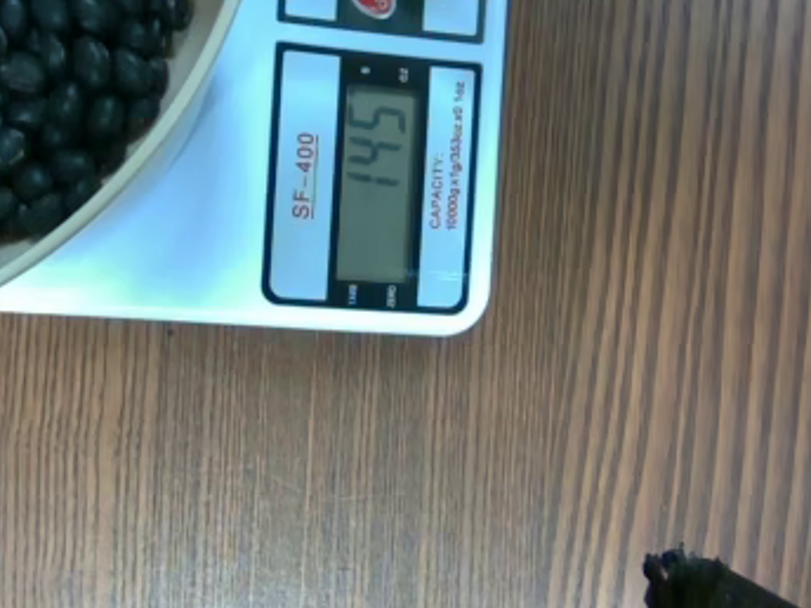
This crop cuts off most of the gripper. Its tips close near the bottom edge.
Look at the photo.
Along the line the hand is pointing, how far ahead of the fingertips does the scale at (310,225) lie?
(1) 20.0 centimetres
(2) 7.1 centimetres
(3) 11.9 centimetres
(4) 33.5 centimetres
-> 3
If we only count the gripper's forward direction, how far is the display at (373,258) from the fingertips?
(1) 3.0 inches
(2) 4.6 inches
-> 2
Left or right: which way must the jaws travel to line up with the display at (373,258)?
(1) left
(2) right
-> 2
